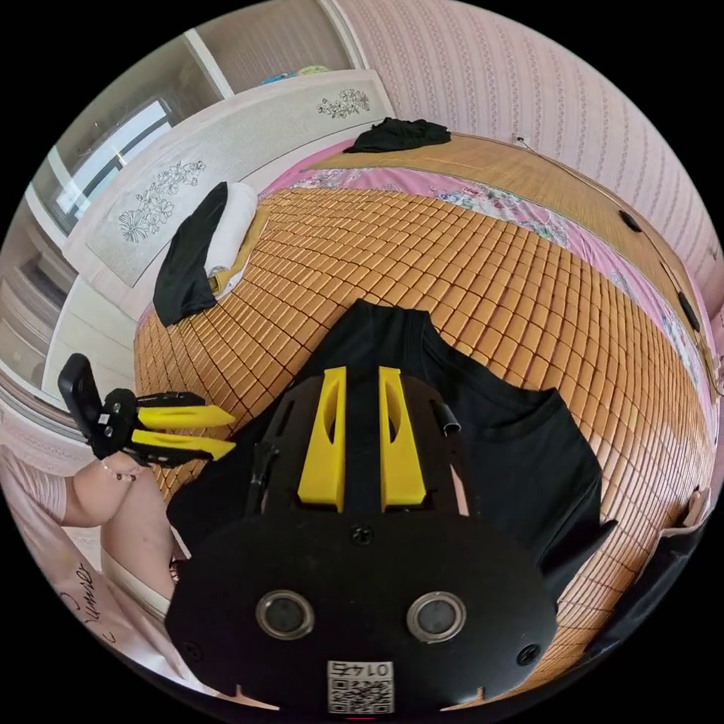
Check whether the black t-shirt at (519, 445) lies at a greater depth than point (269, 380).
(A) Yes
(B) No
B
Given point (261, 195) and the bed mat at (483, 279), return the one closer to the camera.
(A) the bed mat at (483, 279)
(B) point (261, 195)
A
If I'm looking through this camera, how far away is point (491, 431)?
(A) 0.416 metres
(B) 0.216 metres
B
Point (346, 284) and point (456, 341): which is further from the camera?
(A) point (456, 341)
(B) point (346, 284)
B
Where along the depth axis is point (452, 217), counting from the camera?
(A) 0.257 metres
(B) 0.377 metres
B
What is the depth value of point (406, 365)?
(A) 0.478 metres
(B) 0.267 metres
B
